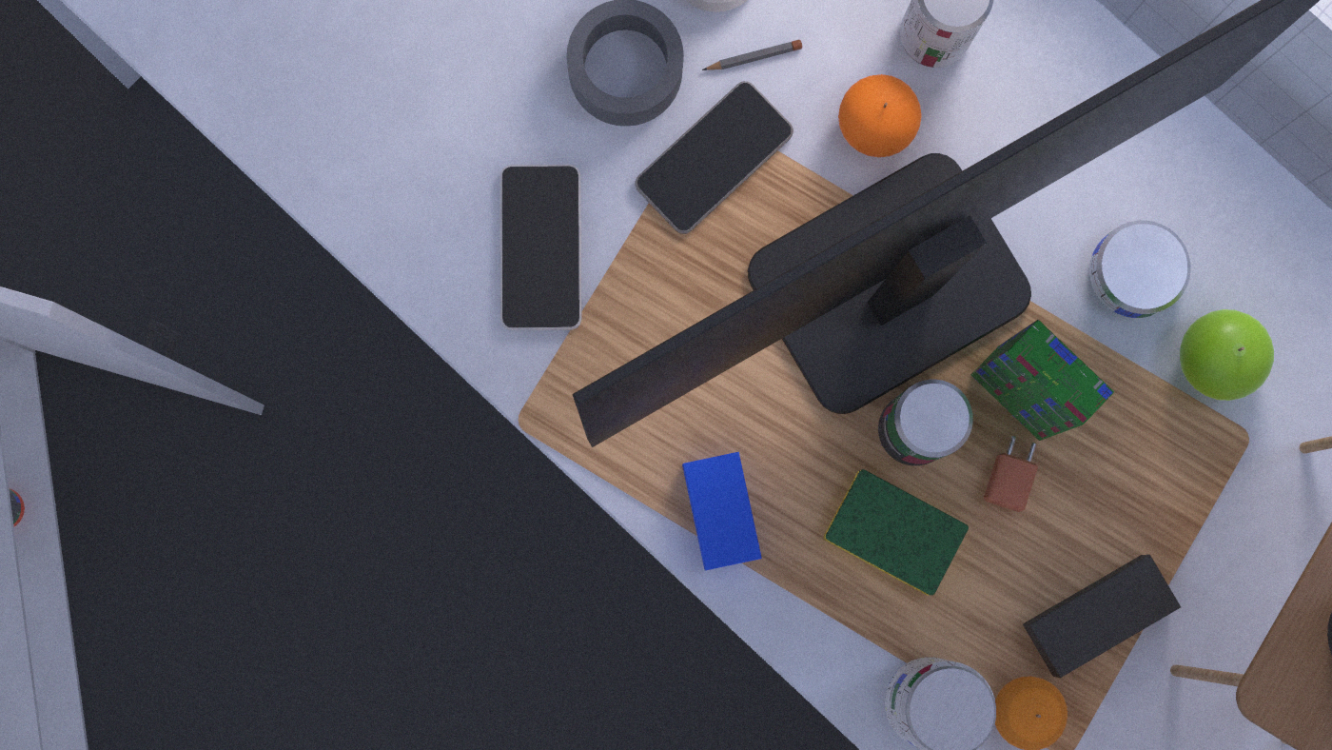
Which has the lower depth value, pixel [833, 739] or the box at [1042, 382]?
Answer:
The box at [1042, 382]
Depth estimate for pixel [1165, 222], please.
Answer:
178 centimeters
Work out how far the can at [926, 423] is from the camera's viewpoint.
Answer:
163 centimeters
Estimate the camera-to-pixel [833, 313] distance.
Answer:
175 centimeters
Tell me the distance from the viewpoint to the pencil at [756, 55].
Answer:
178 centimeters
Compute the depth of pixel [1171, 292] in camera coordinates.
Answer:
173 centimeters
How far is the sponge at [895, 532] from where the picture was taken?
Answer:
171 centimeters
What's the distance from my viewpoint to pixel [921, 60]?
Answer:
177 centimeters
